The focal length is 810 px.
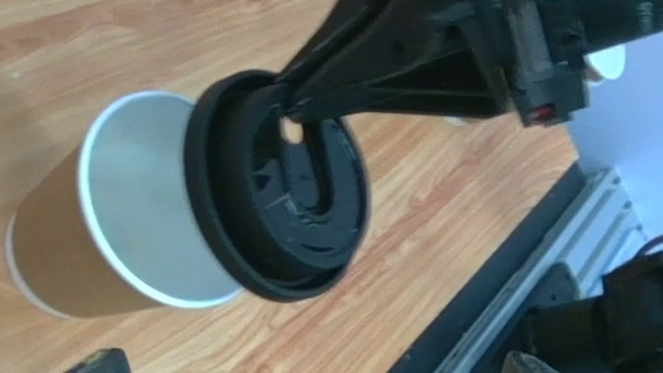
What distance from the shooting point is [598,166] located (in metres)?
0.90

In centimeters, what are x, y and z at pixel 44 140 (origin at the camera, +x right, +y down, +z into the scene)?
(-13.7, -2.1, 38.9)

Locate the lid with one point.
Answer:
(277,188)

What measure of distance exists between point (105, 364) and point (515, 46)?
0.454 feet

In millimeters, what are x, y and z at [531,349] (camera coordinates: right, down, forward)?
(155, 127, 621)

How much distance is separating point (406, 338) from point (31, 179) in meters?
0.28

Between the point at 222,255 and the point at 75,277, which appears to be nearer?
the point at 222,255

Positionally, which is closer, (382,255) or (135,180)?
(135,180)

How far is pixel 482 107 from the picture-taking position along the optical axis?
0.29 m

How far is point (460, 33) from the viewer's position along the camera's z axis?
223 mm

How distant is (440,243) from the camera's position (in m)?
0.61

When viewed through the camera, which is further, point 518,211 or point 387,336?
point 518,211

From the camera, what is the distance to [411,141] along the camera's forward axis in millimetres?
621

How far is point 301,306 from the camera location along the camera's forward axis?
482mm

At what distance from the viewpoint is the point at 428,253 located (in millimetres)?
593

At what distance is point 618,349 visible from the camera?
562mm

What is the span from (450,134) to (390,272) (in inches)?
6.38

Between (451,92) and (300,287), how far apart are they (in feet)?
0.28
